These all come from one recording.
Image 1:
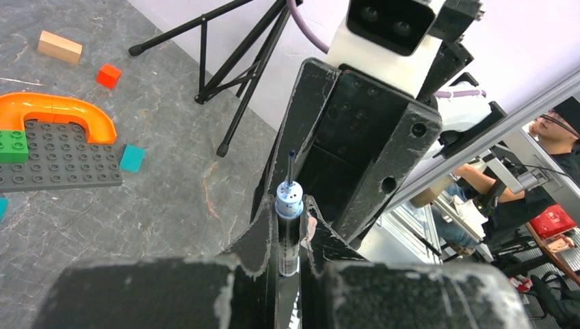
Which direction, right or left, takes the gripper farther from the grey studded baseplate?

Right

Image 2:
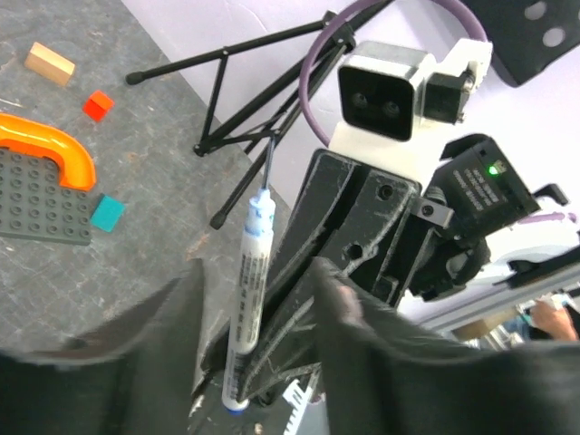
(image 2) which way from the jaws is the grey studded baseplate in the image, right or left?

Left

